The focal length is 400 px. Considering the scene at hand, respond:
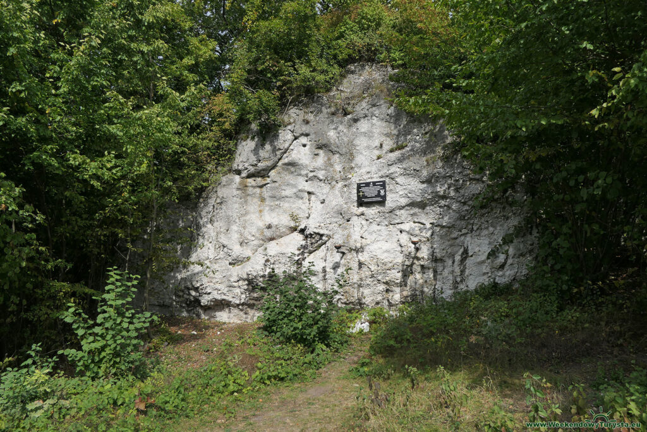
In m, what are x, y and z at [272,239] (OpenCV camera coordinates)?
(-1.45, 0.66, 11.23)

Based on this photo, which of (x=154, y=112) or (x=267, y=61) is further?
(x=267, y=61)

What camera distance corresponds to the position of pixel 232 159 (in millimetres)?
12250

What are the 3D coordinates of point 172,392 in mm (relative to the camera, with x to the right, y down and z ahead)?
(-2262, 2635, 5957)

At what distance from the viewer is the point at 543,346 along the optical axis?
607 cm

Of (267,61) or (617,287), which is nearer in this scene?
(617,287)

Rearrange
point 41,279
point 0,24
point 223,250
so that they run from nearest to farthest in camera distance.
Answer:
1. point 0,24
2. point 41,279
3. point 223,250

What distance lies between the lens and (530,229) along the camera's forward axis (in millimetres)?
8758

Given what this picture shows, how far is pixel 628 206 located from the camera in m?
6.65

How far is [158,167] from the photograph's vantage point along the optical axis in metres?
10.3

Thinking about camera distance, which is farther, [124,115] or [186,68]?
[186,68]

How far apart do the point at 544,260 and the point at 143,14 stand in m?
11.3

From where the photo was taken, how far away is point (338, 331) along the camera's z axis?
8977 millimetres

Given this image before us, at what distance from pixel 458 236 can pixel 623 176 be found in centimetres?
385

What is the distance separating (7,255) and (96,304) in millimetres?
4357

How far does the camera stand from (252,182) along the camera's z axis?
11.8 metres

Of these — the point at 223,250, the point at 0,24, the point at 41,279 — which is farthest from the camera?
the point at 223,250

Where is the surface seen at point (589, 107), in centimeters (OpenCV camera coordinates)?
(406, -165, 607)

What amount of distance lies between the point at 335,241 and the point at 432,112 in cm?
406

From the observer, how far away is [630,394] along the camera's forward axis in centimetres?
421

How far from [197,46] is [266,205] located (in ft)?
19.0

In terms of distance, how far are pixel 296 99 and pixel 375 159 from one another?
10.8 feet

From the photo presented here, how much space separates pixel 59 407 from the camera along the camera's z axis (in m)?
5.16
